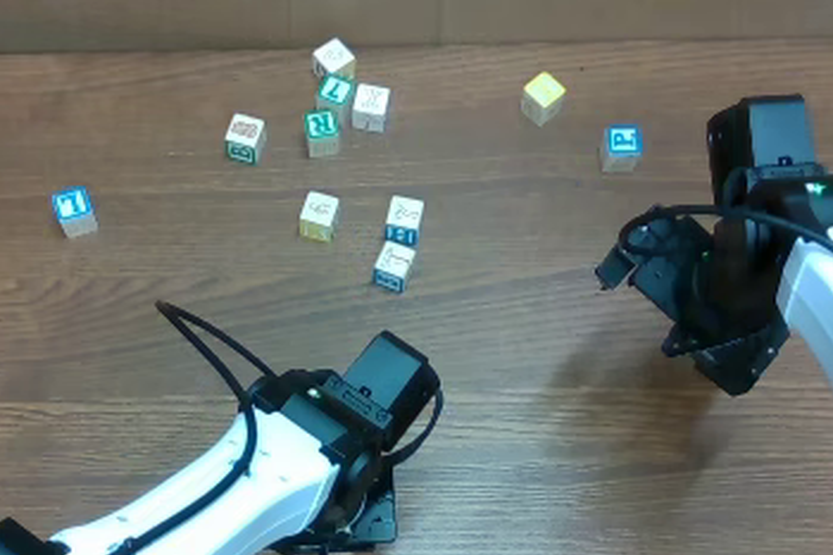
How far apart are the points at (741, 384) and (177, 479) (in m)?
0.46
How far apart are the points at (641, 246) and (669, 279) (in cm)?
3.8
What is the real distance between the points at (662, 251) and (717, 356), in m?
0.08
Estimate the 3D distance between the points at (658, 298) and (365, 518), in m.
0.26
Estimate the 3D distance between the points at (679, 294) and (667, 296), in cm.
1.2
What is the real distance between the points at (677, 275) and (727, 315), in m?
0.06
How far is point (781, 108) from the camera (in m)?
0.67
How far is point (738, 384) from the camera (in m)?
0.80
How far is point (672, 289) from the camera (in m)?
0.78
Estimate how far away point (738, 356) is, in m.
0.78
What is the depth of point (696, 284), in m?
0.74
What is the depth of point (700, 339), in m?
0.77
